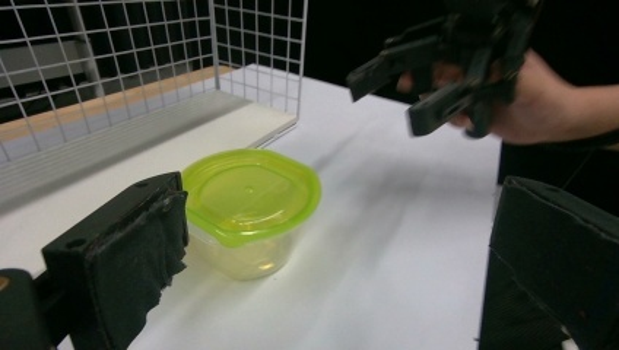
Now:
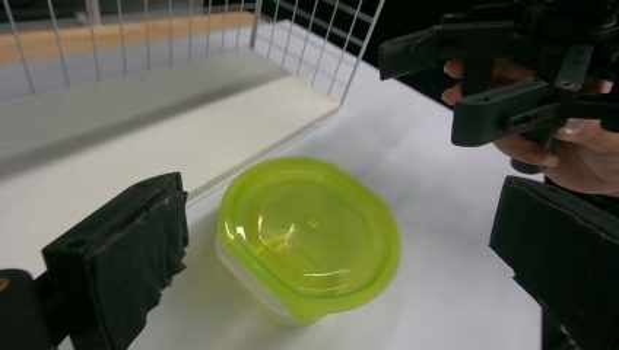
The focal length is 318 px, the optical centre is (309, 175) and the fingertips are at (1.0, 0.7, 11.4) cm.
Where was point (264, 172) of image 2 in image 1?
[210, 162]
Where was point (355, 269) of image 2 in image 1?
[288, 208]
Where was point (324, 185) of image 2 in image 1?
[262, 166]
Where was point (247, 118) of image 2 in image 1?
[212, 139]
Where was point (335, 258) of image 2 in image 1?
[273, 209]
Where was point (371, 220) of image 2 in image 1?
[300, 182]
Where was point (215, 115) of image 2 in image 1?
[185, 141]
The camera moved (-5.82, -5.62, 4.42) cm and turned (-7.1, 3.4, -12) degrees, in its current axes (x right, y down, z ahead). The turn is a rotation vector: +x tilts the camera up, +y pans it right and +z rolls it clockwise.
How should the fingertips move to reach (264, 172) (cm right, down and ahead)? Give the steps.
In image 1: (210, 162)
Lens distortion: small
Corrected for the turn = (210, 162) rotated by (7.1, -3.4, 12) degrees = (196, 98)
Shift in y = 98 − 172 = -74 px
Pixels from centre = 98 − 175 = -77 px
Depth = (focal length × move down − pixels from centre × move ahead) ÷ shift = (318 × (-5.62) − (-77) × 4.42) ÷ (-74) = (-1787.16 − (-340.34)) ÷ (-74) = -1446.82 ÷ (-74) = 19.6 cm
Right of the camera = (x − centre x) × depth ÷ focal length = (264 − 309) × 19.6 ÷ 318 = -2.8 cm
Down from the camera = (y − centre y) × depth ÷ focal length = (172 − 175) × 19.6 ÷ 318 = -0.2 cm
From the fingertips = (right, down, depth) − fingertips = (-2.8, -0.2, 19.6) − (1.0, 0.7, 11.4) = (-3.8, -0.9, 8.2) cm
If I closed now, would that point be between the fingertips? no
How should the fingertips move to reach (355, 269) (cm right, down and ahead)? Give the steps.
In image 1: (288, 208)
Lens distortion: small
Corrected for the turn = (288, 208) rotated by (7.1, -3.4, 12) degrees = (267, 162)
Shift in y = 162 − 269 = -107 px
Pixels from centre = 162 − 175 = -13 px
Depth = (focal length × move down − pixels from centre × move ahead) ÷ shift = (318 × (-5.62) − (-13) × 4.42) ÷ (-107) = (-1787.16 − (-57.46)) ÷ (-107) = -1729.7 ÷ (-107) = 16.2 cm
Right of the camera = (x − centre x) × depth ÷ focal length = (355 − 309) × 16.2 ÷ 318 = 2.3 cm
Down from the camera = (y − centre y) × depth ÷ focal length = (269 − 175) × 16.2 ÷ 318 = 4.8 cm
From the fingertips = (right, down, depth) − fingertips = (2.3, 4.8, 16.2) − (1.0, 0.7, 11.4) = (1.3, 4.1, 4.8) cm
If I closed now, would that point be between the fingertips? no
